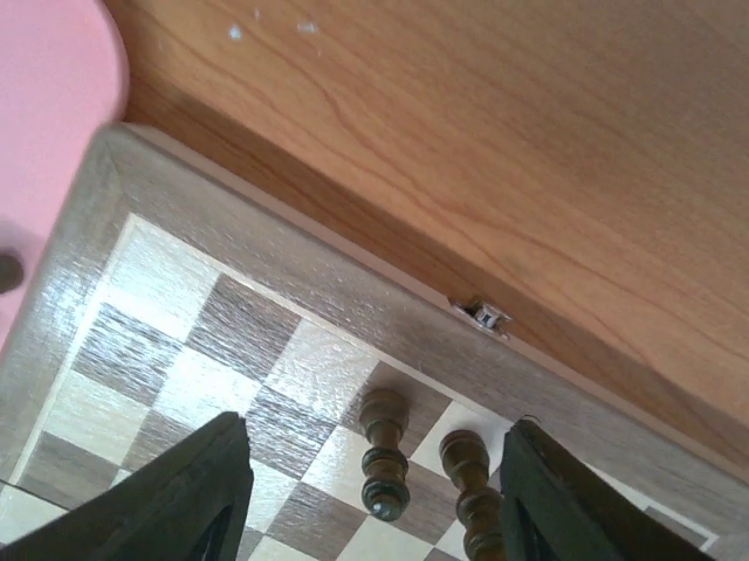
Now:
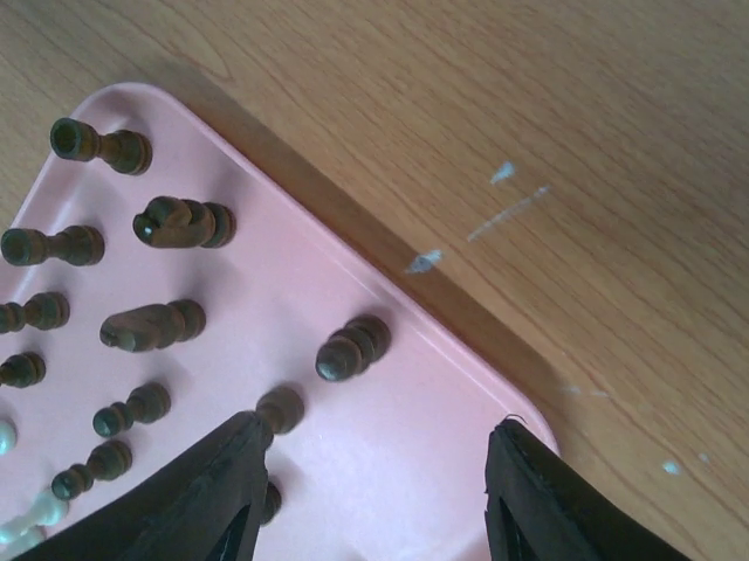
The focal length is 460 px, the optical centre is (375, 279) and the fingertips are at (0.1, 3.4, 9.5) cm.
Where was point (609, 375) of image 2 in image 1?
out of view
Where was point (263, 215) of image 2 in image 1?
out of view
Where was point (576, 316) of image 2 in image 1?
out of view
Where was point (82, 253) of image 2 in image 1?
out of view
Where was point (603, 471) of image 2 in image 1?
[181, 53]
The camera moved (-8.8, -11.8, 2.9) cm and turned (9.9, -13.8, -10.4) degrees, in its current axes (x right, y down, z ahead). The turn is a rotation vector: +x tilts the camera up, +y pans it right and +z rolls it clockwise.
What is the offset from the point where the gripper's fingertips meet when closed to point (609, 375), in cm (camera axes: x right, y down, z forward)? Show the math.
Match in image 1: out of view, so can't triangulate
Depth ≈ 14.5 cm
Right of the camera = (x - centre x) · depth / focal length = (609 - 375) · 14.5 / 460 = 7.4 cm
Down from the camera = (y - centre y) · depth / focal length = (375 - 279) · 14.5 / 460 = 3.0 cm
From the fingertips = (right, down, depth) - fingertips = (7.4, 3.0, 14.5) - (0.1, 3.4, 9.5) = (7.3, -0.4, 5.0) cm
Between the fingers? no
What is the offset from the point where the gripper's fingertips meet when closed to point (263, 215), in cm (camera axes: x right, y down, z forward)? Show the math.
Match in image 1: out of view, so can't triangulate
Depth ≈ 16.8 cm
Right of the camera = (x - centre x) · depth / focal length = (263 - 375) · 16.8 / 460 = -4.1 cm
Down from the camera = (y - centre y) · depth / focal length = (215 - 279) · 16.8 / 460 = -2.3 cm
From the fingertips = (right, down, depth) - fingertips = (-4.1, -2.3, 16.8) - (0.1, 3.4, 9.5) = (-4.2, -5.7, 7.3) cm
Between the fingers? no
